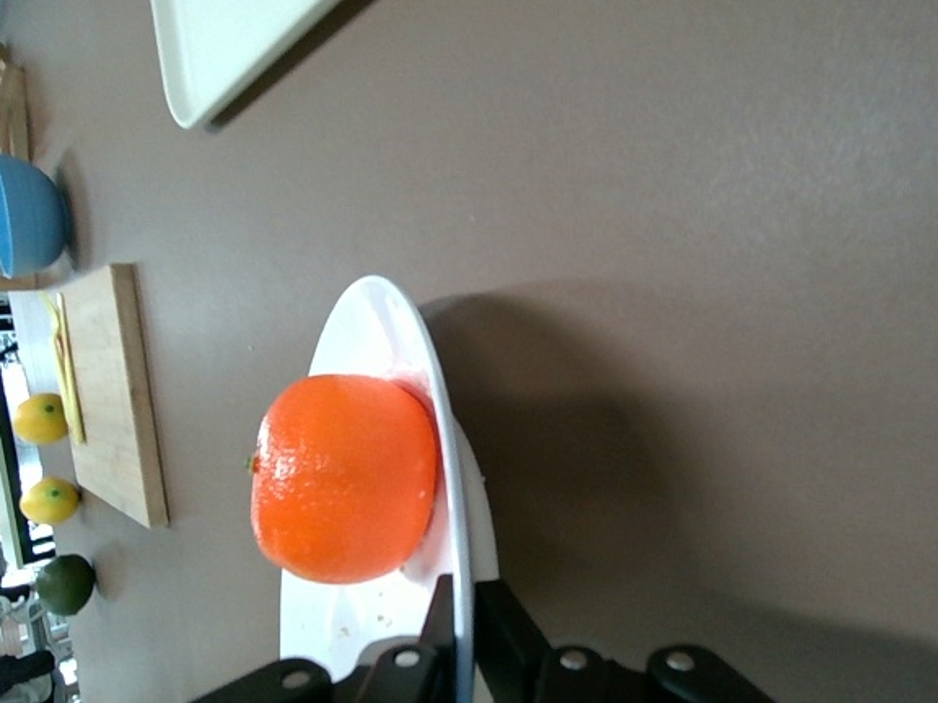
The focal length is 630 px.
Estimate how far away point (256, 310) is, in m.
0.37
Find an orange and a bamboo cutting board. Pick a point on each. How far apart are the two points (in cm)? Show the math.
Orange: at (346, 462), depth ≈ 18.4 cm
Bamboo cutting board: at (118, 459), depth ≈ 61.5 cm
Offset across the image ≈ 35.2 cm
Depth offset = 61.5 - 18.4 = 43.1 cm
Total distance = sqrt(offset across the image^2 + depth offset^2) = sqrt(35.2^2 + 43.1^2) = 55.6 cm
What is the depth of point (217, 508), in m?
0.47
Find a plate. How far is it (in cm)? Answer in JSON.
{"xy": [375, 334], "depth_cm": 23.2}
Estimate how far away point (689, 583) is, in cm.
18.4
